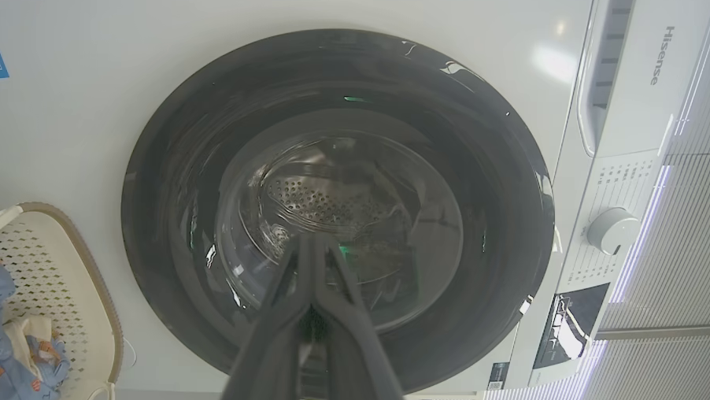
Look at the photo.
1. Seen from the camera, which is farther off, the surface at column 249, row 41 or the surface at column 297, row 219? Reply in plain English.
Of the surface at column 249, row 41 and the surface at column 297, row 219, the one sitting further away is the surface at column 297, row 219.
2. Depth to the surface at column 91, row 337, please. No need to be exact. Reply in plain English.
Along the camera's viewing axis, the surface at column 91, row 337 is 527 mm out.
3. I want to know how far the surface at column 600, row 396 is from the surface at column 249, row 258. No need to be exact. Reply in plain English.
Straight-line distance, the surface at column 600, row 396 to the surface at column 249, row 258: 2600 mm.
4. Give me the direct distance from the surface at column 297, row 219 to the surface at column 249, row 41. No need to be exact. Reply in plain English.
Taking depth into account, the surface at column 297, row 219 and the surface at column 249, row 41 are 244 mm apart.
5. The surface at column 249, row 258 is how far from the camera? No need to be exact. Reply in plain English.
The range from the camera to the surface at column 249, row 258 is 535 mm.
